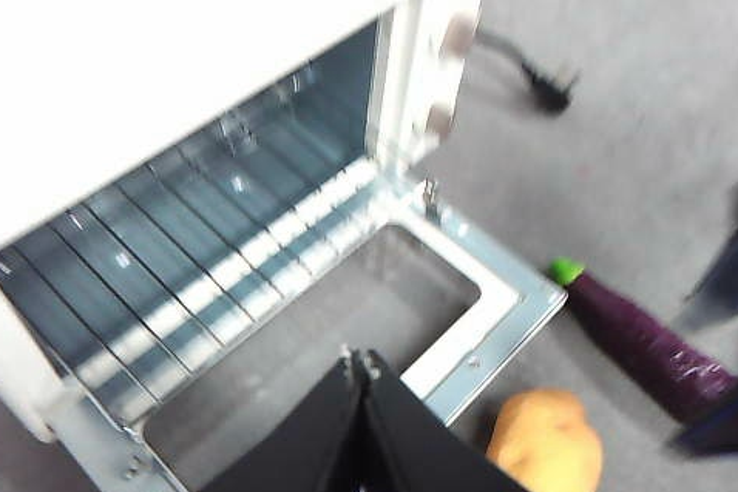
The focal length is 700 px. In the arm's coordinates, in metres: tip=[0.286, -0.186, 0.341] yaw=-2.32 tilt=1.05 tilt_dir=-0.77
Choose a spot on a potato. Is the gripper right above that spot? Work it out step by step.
Potato: at (548, 443)
Going straight down, the gripper lands: below the picture
Gap right in the picture ≈ 0.112 m
Gap up in the picture ≈ 0.106 m
Picture right, in the arm's axes = (cos(yaw), sin(yaw)) = (cos(-2.32), sin(-2.32)) = (-0.681, -0.732)
Picture up, in the arm's axes = (-sin(yaw), cos(yaw)) = (0.732, -0.681)
Move = gap right × picture right + gap up × picture up = 0.112 × (-0.681, -0.732) + 0.106 × (0.732, -0.681) = (0.001, -0.154) m
Goal = tip + move = (0.286, -0.186) + (0.001, -0.154) = (0.287, -0.340) m
Length of the move = √(0.001² + (-0.154)²) = 0.154 m
Lined up (within 0.02 m)? 0.154 ≥ 0.02, so no
